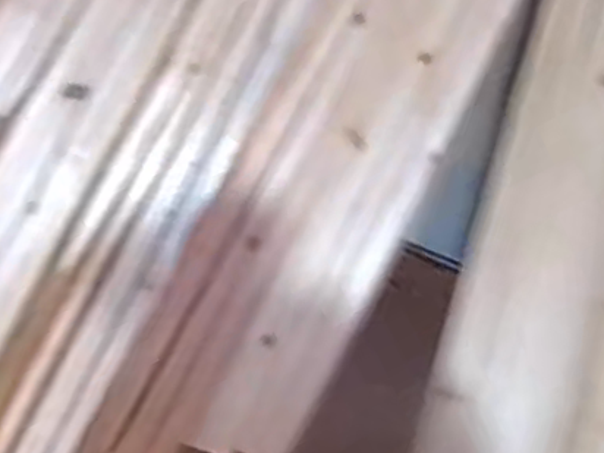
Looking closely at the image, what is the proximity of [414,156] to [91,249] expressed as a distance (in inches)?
8.80

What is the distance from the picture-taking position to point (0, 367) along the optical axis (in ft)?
1.972

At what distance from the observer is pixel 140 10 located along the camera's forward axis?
628 mm

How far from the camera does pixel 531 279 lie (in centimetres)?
56.7

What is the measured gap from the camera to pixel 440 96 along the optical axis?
615mm

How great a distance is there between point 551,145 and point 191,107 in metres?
0.248

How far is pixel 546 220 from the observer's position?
570mm

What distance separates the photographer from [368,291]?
2.030 ft

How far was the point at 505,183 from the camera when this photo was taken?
58.9cm

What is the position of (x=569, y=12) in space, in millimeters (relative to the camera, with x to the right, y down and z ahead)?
(200, -160, 607)

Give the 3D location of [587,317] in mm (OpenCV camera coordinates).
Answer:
(198, 63, 561)

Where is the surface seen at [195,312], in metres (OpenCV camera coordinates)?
(-0.065, 0.059, 0.614)

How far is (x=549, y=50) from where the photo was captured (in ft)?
1.987

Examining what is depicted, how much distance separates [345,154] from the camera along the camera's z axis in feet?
2.034
